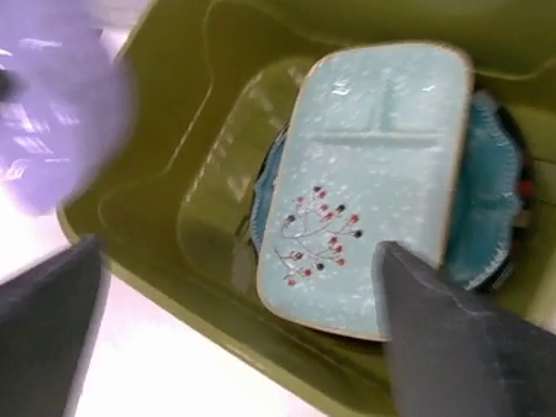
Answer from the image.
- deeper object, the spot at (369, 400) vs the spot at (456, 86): spot at (456, 86)
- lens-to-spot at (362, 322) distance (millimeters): 373
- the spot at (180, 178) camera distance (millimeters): 569
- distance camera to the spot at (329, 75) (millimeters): 445
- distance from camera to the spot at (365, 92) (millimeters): 423
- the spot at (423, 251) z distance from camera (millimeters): 368
